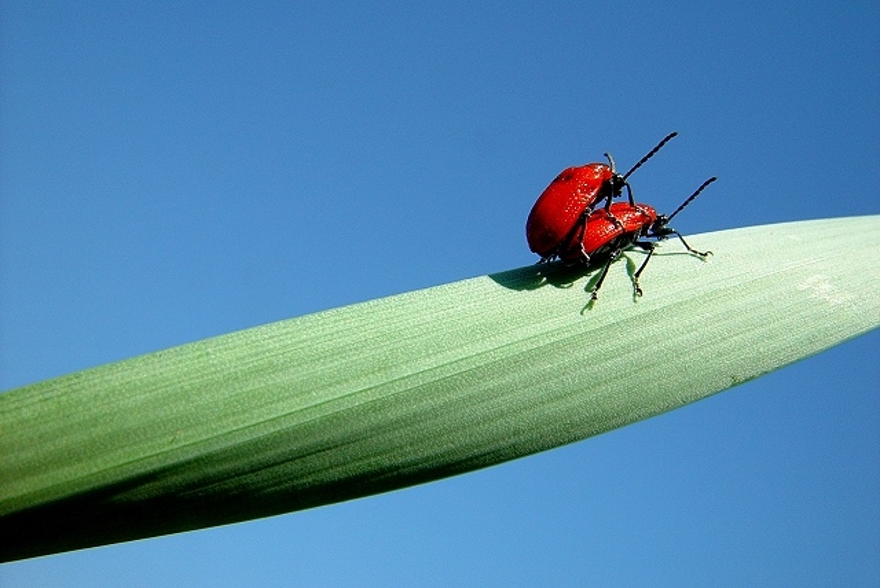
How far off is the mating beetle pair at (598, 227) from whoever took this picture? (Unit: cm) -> 6.9
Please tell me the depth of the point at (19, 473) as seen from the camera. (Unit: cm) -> 4.3
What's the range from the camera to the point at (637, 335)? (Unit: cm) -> 5.1
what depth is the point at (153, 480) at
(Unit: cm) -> 4.3
